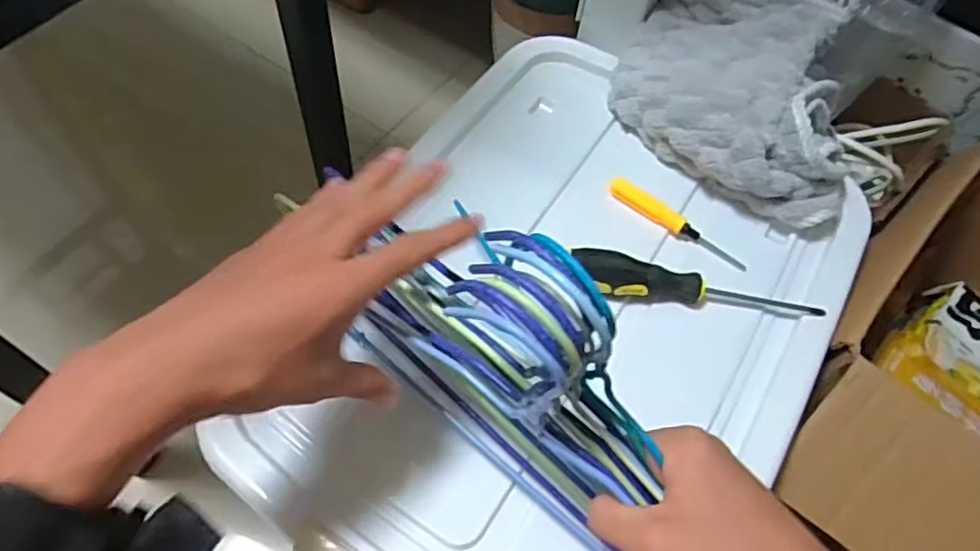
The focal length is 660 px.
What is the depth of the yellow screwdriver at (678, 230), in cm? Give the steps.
Opposite edges: (610, 182), (746, 267)
Real span parallel to the image plane ≈ 13.3 cm
Span in pixels = √((746 - 610)² + (267 - 182)²) = 160 px
Distance = focal length × real span / span in pixels = 660 × 13.3 / 160 = 54.9 cm
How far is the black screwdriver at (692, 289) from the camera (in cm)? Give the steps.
Opposite edges: (571, 249), (822, 316)
Real span parallel to the image plane ≈ 20.2 cm
Span in pixels = √((822 - 571)² + (316 - 249)²) = 260 px
Distance = focal length × real span / span in pixels = 660 × 20.2 / 260 = 51.3 cm
